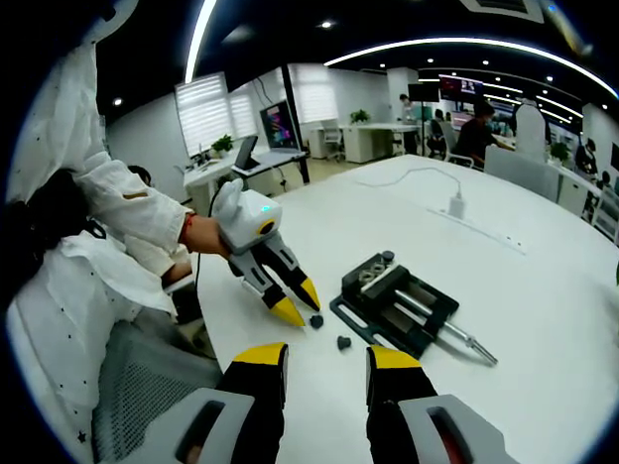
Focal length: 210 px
straight-line distance the surface at column 410, row 158 to the surface at column 185, row 92	458.1 cm
dist the surface at column 144, row 245 to the surface at column 247, row 121	438.3 cm
range the surface at column 354, row 297 to the surface at column 484, row 245	32.8 cm
further back: the surface at column 247, row 121 or the surface at column 484, row 245	the surface at column 247, row 121
camera depth of the surface at column 185, row 92	312.9 cm
farther from lens, the surface at column 144, row 245 or the surface at column 394, row 141	the surface at column 394, row 141
estimated depth of the surface at column 354, row 297	27.9 cm
depth at the surface at column 410, row 158	101.6 cm
